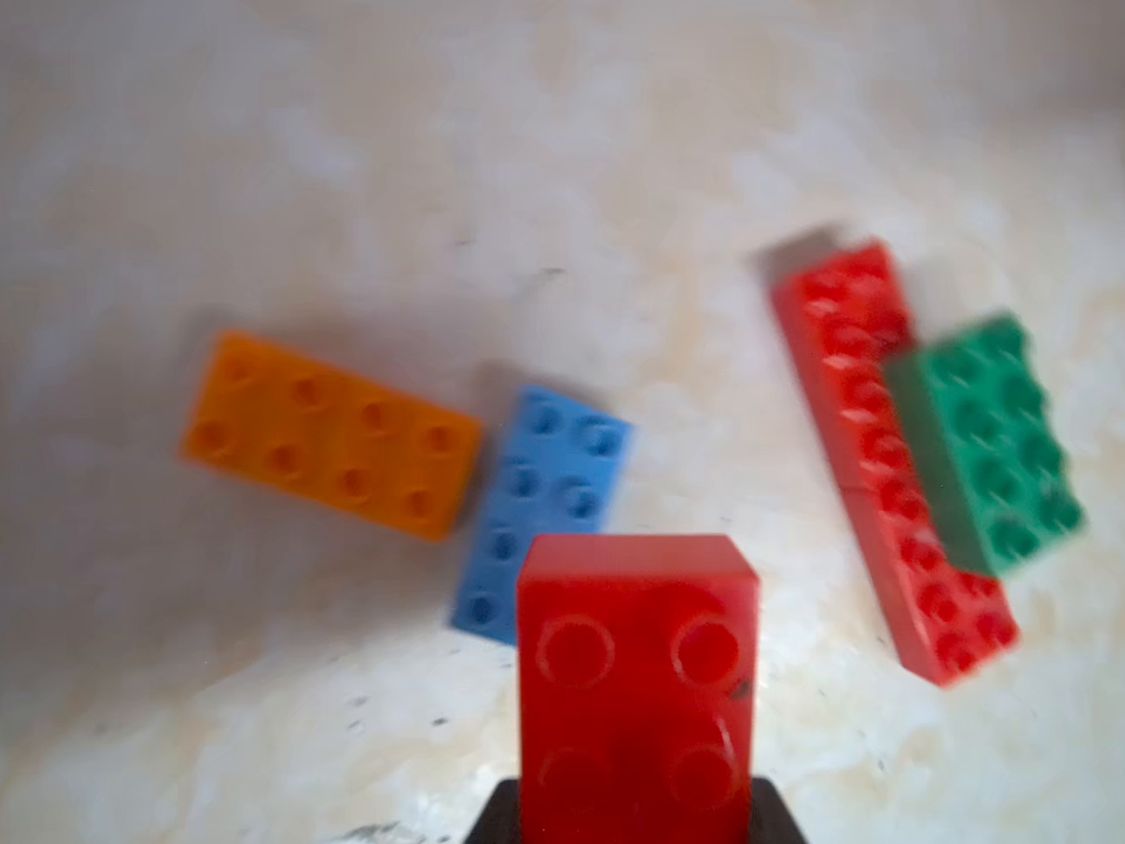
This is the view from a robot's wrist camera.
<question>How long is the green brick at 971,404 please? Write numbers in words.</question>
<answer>Sixty millimetres.</answer>
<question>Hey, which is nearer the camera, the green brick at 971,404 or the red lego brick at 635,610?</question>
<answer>The red lego brick.</answer>
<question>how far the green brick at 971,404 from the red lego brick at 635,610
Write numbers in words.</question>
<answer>One hundred thirty-two millimetres.</answer>
